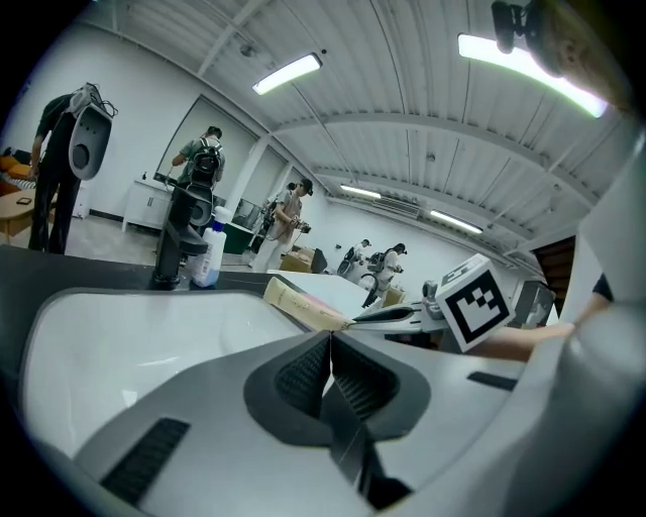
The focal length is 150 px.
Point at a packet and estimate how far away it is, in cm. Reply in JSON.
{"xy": [302, 303], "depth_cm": 21.2}
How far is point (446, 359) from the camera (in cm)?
5.3
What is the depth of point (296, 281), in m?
1.207
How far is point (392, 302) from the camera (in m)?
3.324
